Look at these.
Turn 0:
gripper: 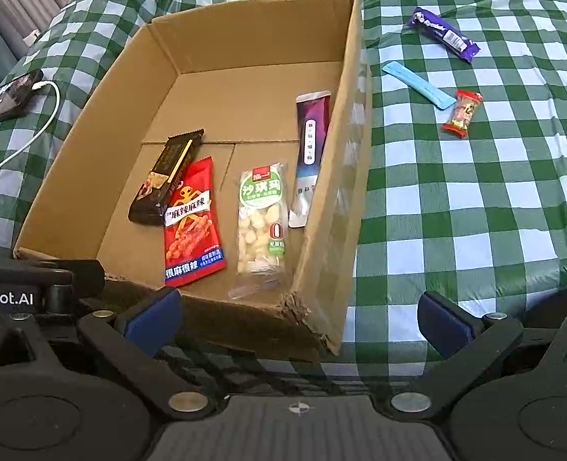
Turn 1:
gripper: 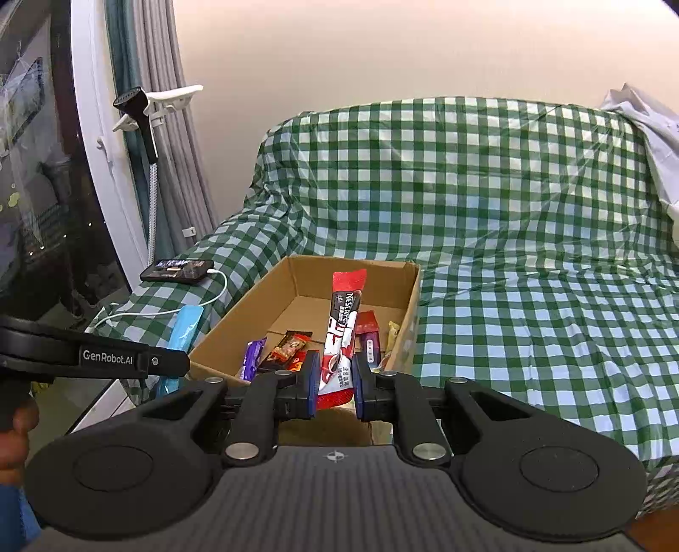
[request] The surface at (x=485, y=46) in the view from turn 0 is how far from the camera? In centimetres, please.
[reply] 40.8 centimetres
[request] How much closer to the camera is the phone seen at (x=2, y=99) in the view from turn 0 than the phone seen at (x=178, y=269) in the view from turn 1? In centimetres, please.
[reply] 20.1 centimetres
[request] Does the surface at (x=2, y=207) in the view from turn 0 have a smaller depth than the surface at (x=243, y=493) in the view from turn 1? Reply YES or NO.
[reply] NO
